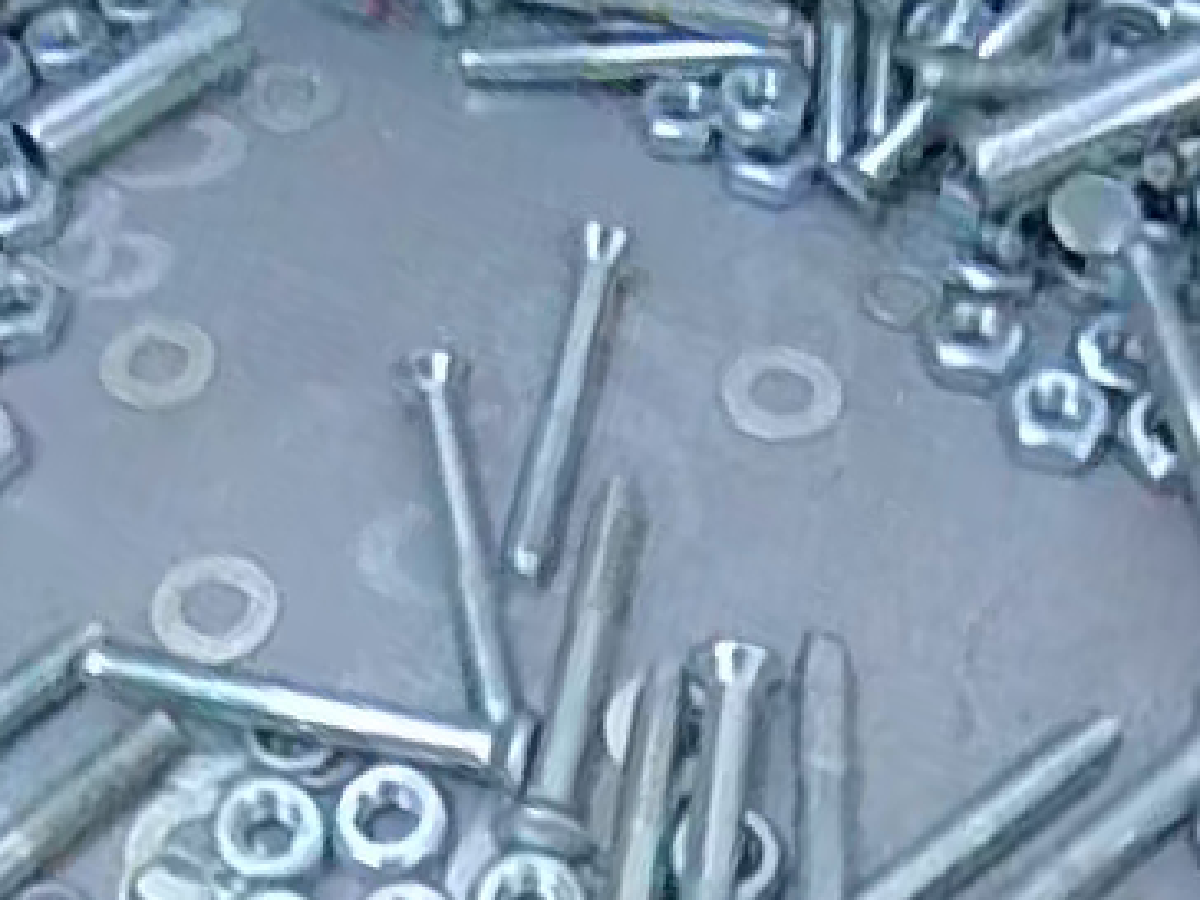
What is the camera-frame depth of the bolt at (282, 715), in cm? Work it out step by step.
Edge pixels: (79, 668), (526, 756)
Actual span parallel to the image plane ≈ 5.5 cm
Span in the image = √((526 − 79)² + (756 − 668)²) = 456 px
Focal length ≈ 1990 px
Depth = focal length × actual span ÷ span in the image = 1990 × 5.5 ÷ 456 = 24.0 cm
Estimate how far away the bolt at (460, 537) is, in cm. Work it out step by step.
Edge pixels: (429, 348), (496, 726)
Actual span parallel to the image plane ≈ 4.9 cm
Span in the image = √((496 − 429)² + (726 − 348)²) = 384 px
Depth = focal length × actual span ÷ span in the image = 1990 × 4.9 ÷ 384 = 25.4 cm
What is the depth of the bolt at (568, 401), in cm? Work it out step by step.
Edge pixels: (609, 222), (522, 579)
Actual span parallel to the image plane ≈ 4.9 cm
Span in the image = √((609 − 522)² + (579 − 222)²) = 367 px
Depth = focal length × actual span ÷ span in the image = 1990 × 4.9 ÷ 367 = 26.6 cm
